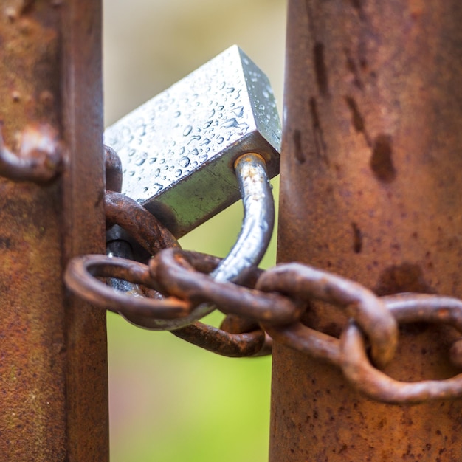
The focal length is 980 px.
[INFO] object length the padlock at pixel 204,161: 7.2 centimetres.
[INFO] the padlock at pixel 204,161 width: 4.4 centimetres.
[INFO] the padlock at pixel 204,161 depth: 23.8 centimetres.
